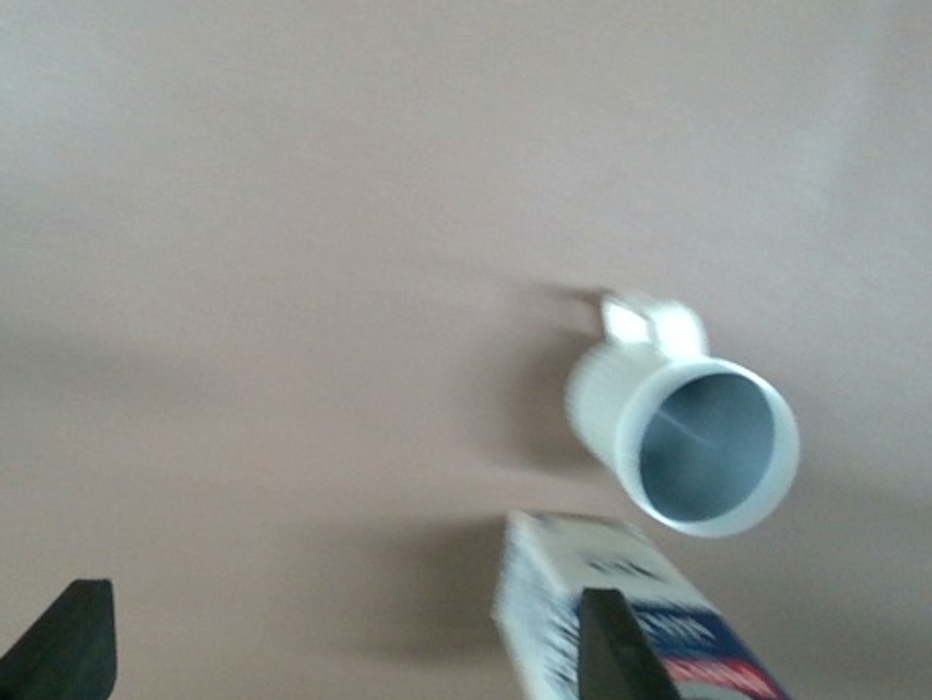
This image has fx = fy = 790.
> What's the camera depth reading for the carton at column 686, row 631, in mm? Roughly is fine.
348
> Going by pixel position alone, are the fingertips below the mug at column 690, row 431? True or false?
true
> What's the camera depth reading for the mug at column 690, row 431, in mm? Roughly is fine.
455
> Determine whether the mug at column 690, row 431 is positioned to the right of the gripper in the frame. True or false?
true
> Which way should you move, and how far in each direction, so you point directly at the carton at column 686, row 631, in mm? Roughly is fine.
right by 138, down by 87
